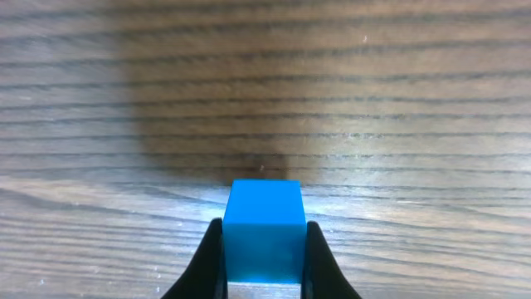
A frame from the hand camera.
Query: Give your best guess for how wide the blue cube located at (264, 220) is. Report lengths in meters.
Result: 0.025 m
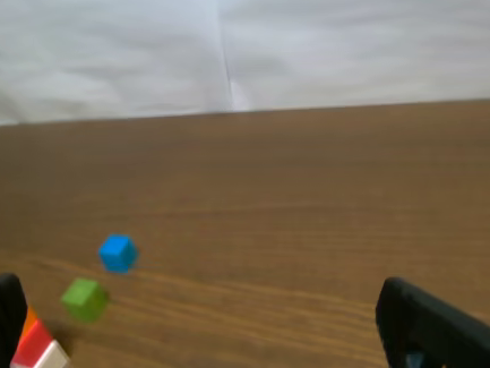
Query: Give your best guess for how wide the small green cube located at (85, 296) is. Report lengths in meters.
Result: 0.038 m
